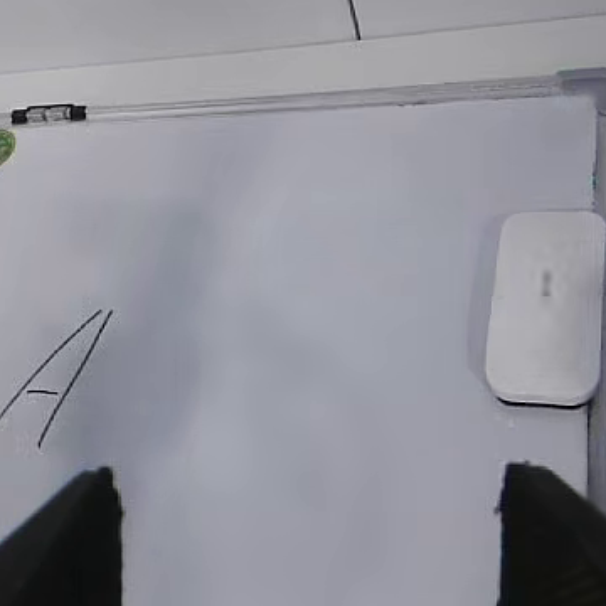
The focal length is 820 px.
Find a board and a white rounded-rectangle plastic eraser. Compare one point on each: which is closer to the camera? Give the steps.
Board: pixel (221, 302), depth: about 57.7 cm
White rounded-rectangle plastic eraser: pixel (542, 339), depth: about 47.0 cm
Compare the depths: 47.0 < 57.7
Answer: white rounded-rectangle plastic eraser
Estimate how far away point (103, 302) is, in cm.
60.7
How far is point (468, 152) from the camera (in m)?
0.596
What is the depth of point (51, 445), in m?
0.547
